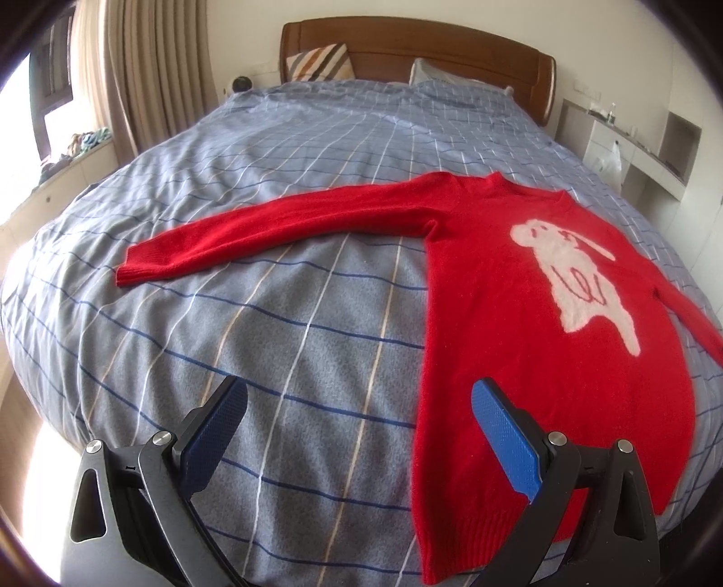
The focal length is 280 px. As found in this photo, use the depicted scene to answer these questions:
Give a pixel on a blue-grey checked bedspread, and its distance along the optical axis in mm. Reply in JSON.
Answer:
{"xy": [289, 361], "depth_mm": 163}

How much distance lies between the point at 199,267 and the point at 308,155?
0.929 ft

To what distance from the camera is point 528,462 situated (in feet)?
0.198

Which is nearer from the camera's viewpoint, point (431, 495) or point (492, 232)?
point (431, 495)

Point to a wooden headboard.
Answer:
[406,49]

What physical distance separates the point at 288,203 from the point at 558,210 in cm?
38.4

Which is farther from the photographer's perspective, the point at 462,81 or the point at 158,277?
the point at 462,81

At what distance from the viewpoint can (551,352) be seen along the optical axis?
15.8cm

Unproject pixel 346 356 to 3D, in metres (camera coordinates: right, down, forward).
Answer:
(-0.007, 0.035, 0.167)

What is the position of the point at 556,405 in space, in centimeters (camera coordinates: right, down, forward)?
(12.5, 6.7, 13.4)

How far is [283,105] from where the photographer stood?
2.579 feet

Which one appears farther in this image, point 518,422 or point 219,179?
point 219,179

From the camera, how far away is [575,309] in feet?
0.603

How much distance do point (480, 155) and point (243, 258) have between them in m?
0.489

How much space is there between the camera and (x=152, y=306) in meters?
0.177

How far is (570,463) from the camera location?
5.0 centimetres

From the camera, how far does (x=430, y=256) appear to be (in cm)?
22.6

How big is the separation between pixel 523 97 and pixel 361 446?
6.525ft

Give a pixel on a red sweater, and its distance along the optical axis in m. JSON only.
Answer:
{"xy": [519, 325], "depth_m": 0.174}

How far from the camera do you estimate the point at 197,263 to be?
0.212 m
